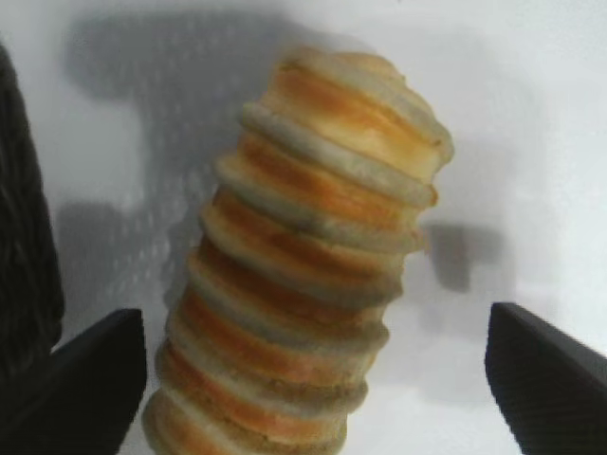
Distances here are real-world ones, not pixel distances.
[request] distance between point (x=232, y=100) and point (x=157, y=302)?
[reply] 76 millimeters
[request] How far into the scene is point (x=129, y=292), counting from the camera?
[reply] 175 millimeters
[request] What is the distance between the camera and point (x=226, y=341)?
[reply] 125 millimeters
